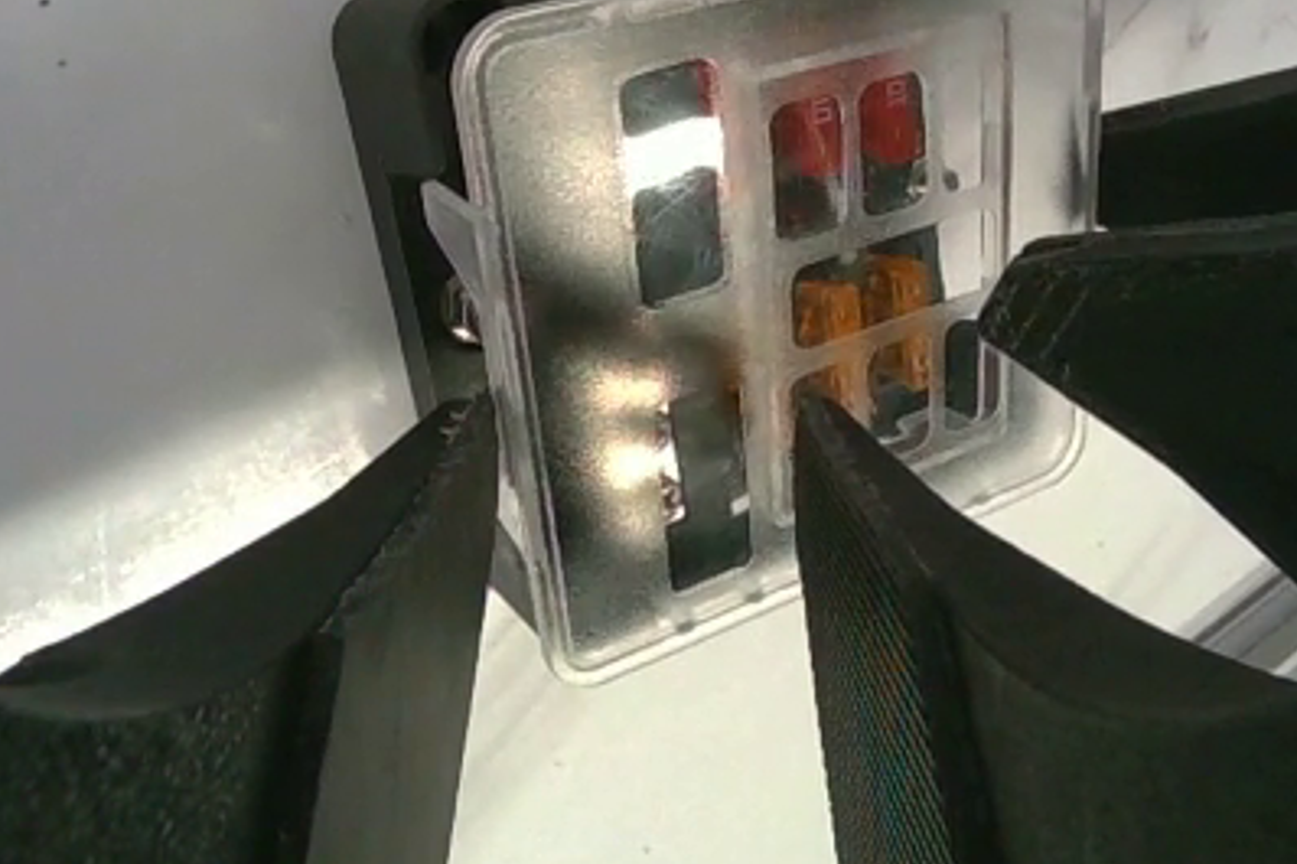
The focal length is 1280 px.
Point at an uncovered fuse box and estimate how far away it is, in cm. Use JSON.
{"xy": [705, 174], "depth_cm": 14.8}
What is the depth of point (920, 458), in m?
0.176
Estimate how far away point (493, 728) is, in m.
0.197
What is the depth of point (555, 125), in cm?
13.8
